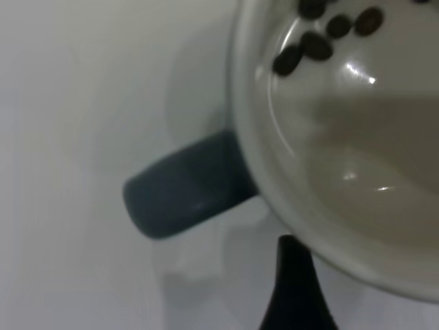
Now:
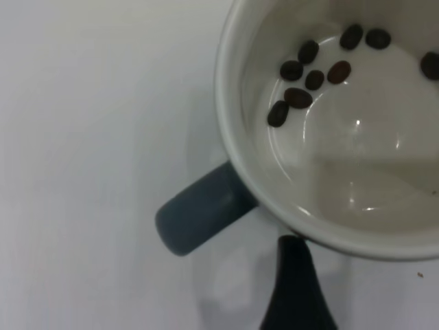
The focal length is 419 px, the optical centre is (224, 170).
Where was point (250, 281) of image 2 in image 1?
out of view
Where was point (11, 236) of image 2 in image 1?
out of view
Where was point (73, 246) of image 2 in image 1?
out of view
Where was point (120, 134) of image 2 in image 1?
out of view
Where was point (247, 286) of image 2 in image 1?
out of view
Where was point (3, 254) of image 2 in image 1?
out of view
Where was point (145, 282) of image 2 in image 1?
out of view
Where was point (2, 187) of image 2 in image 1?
out of view
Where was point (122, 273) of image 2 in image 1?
out of view
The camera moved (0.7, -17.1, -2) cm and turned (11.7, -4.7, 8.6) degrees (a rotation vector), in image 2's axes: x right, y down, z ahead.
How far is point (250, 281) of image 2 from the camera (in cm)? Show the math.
Same point in image 1: out of view, so can't triangulate
Depth: about 19.7 cm
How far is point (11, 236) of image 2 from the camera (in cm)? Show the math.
Same point in image 1: out of view, so can't triangulate
Depth: about 22.9 cm
